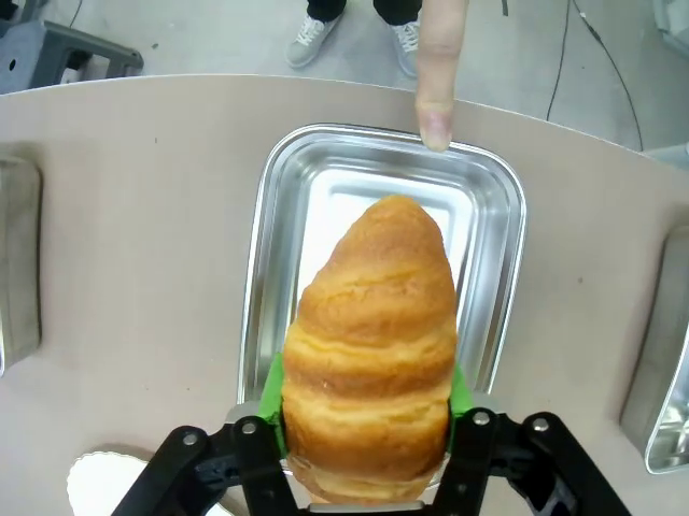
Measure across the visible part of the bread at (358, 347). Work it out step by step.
True size ≈ 5.1 cm
Endpoints: (285, 340), (453, 358)
Size in pixels = √((453 − 285)² + (358 − 340)²) = 169 px
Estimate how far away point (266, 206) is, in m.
0.18
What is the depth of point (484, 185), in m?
0.20
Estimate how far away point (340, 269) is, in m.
0.11
